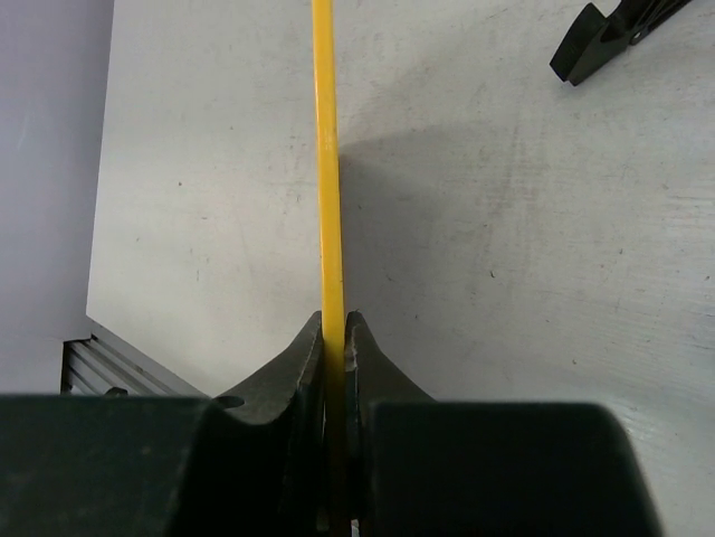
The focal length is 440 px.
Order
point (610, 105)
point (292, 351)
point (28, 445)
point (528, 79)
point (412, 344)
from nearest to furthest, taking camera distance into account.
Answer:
point (28, 445), point (292, 351), point (610, 105), point (528, 79), point (412, 344)

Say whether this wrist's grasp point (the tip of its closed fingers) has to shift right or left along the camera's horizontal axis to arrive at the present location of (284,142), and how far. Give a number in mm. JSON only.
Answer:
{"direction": "left", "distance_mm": 56}

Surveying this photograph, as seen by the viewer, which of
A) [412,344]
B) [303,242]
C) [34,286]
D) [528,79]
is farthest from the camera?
[34,286]

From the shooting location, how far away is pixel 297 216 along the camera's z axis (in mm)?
356

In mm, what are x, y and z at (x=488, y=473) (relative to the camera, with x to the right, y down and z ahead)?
(9, 14, 31)

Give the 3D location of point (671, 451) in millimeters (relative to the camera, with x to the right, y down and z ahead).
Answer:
(139, 78, 191)

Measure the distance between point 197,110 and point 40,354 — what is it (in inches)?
18.99

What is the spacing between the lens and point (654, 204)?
0.198 metres

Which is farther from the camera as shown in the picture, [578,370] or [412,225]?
[412,225]

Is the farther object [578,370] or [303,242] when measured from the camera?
[303,242]

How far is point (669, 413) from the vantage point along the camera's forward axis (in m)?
0.192

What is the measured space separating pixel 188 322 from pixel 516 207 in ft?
1.186

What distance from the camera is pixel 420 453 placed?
32 mm

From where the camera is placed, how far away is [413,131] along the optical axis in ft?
0.933

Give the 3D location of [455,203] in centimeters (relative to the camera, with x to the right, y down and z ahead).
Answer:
(5.9, -4.3, 26.4)

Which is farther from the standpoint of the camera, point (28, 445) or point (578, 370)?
point (578, 370)

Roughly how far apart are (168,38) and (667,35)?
1.682 ft

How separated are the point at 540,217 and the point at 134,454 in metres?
0.232

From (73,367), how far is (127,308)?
0.738 feet

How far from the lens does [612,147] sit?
20.9cm

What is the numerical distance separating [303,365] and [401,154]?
22.0 centimetres

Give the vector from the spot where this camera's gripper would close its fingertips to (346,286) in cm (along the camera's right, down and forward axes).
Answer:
(-0.2, -0.8, 16.9)

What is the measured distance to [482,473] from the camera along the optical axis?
0.102ft

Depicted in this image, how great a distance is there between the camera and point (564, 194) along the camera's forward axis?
0.732 feet

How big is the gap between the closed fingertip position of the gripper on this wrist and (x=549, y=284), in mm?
132

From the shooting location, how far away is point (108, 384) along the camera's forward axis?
60.2cm

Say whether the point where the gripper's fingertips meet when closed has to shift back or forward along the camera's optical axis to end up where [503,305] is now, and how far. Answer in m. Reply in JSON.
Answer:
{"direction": "forward", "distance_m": 0.093}
